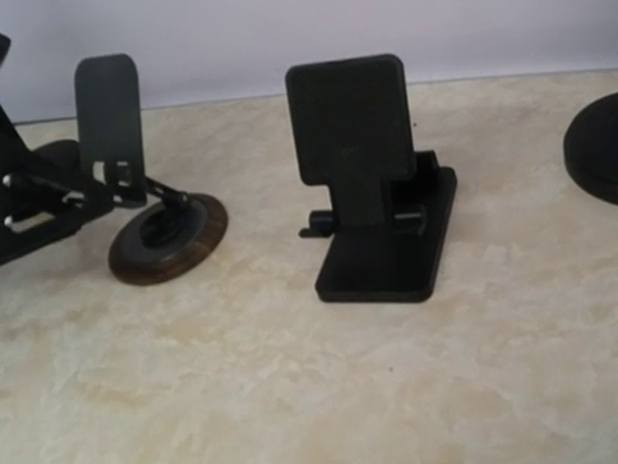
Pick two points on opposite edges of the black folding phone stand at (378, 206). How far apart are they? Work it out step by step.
Physical size: about 13.5 cm
Edge pixels: (364, 58), (387, 302)
Apparent size = sqrt((387 - 364)^2 + (302 - 58)^2) = 245 px
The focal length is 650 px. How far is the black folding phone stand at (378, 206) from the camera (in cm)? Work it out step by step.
Distance = focal length * physical size / apparent size = 650 * 13.5 / 245 = 35.8 cm
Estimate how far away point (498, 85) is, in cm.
51.6
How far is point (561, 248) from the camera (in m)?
0.364
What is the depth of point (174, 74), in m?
0.655
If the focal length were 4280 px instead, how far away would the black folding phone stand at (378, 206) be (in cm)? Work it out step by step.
Distance = focal length * physical size / apparent size = 4280 * 13.5 / 245 = 235.8 cm
